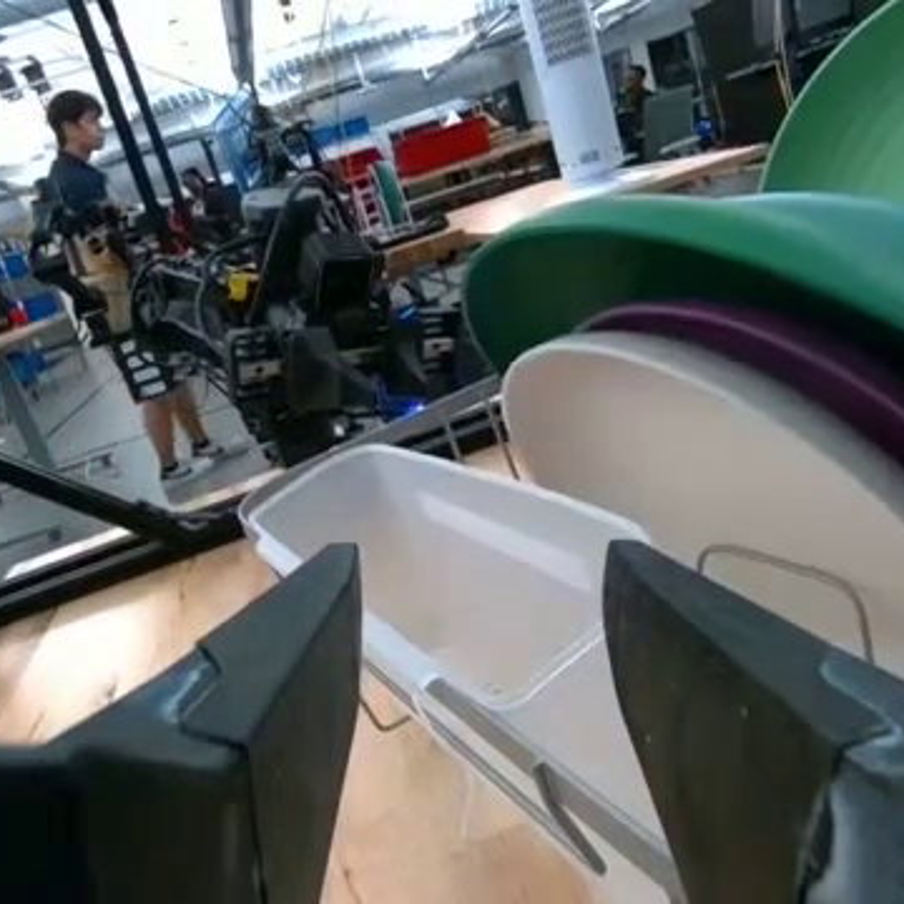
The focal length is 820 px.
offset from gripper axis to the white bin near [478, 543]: right by 1.1cm / down by 6.6cm
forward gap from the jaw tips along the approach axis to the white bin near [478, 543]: 14.5cm
